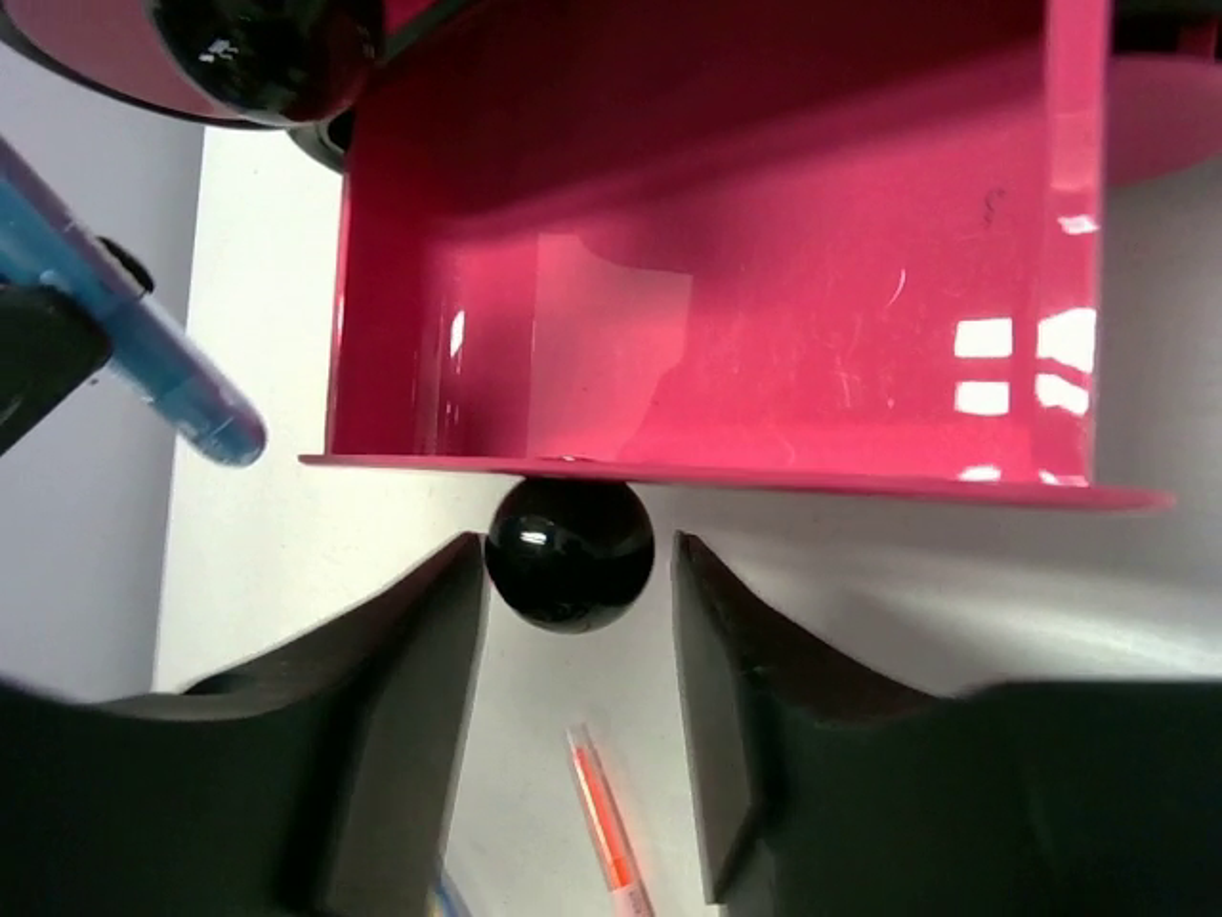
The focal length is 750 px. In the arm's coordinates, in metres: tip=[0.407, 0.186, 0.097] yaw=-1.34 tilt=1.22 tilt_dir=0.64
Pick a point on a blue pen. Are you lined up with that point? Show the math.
Blue pen: pixel (48, 249)
Where the gripper would land if lowered straight down: (809, 562)
Error right in the image ≈ -0.028 m
Error up in the image ≈ 0.046 m
Image right, in the arm's axes = (cos(yaw), sin(yaw)) = (cos(-1.34), sin(-1.34)) = (0.229, -0.973)
Image up, in the arm's axes = (-sin(yaw), cos(yaw)) = (0.973, 0.229)
Move = error right * image right + error up * image up = -0.028 * (0.229, -0.973) + 0.046 * (0.973, 0.229) = (0.038, 0.038) m
Target = tip + move = (0.407, 0.186) + (0.038, 0.038) = (0.445, 0.224) m
Distance to move = sqrt(0.038^2 + 0.038^2) = 0.054 m
Lined up (within 0.02 m)? 0.054 >= 0.02, so no
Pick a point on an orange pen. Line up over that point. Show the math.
Orange pen: pixel (604, 822)
Where the gripper would land if lowered straight down: (809, 562)
Error right in the image ≈ -0.082 m
Error up in the image ≈ -0.086 m
Image right, in the arm's axes = (cos(yaw), sin(yaw)) = (cos(-1.34), sin(-1.34)) = (0.229, -0.973)
Image up, in the arm's axes = (-sin(yaw), cos(yaw)) = (0.973, 0.229)
Move = error right * image right + error up * image up = -0.082 * (0.229, -0.973) + (-0.086) * (0.973, 0.229) = (-0.102, 0.060) m
Target = tip + move = (0.407, 0.186) + (-0.102, 0.060) = (0.305, 0.246) m
Distance to move = sqrt((-0.102)^2 + 0.060^2) = 0.118 m
Lined up before moving (within 0.02 m)? 0.118 >= 0.02, so no
